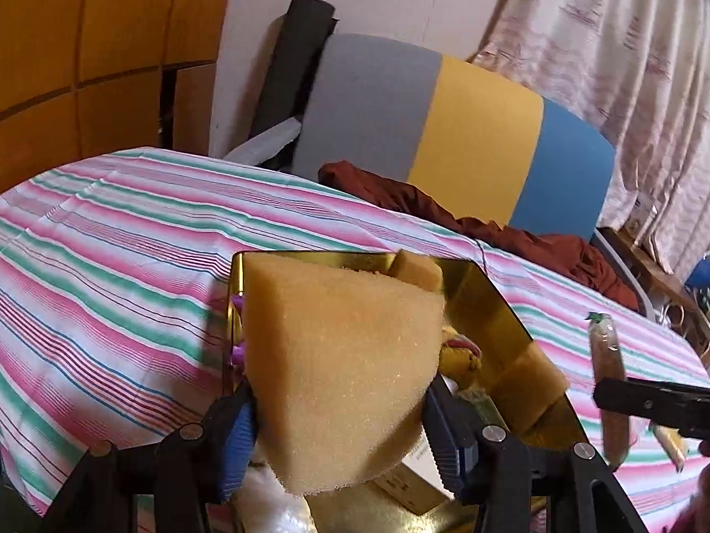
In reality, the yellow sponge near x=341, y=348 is 0.06 meters wide.
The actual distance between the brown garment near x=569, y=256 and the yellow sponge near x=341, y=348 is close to 0.77 meters.
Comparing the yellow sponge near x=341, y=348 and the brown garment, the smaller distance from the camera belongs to the yellow sponge.
